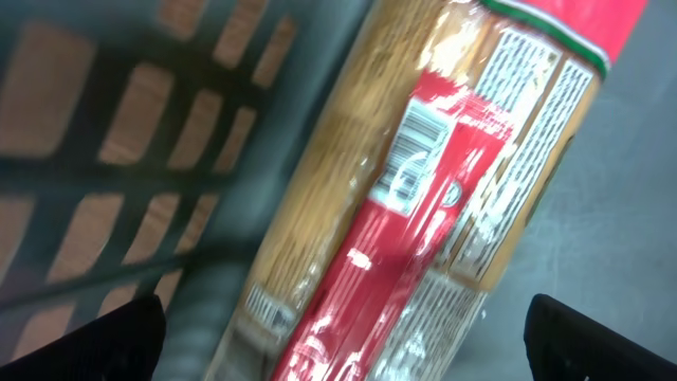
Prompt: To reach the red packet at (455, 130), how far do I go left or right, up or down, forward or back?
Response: 3.5 cm right, 4.4 cm up and 2.9 cm forward

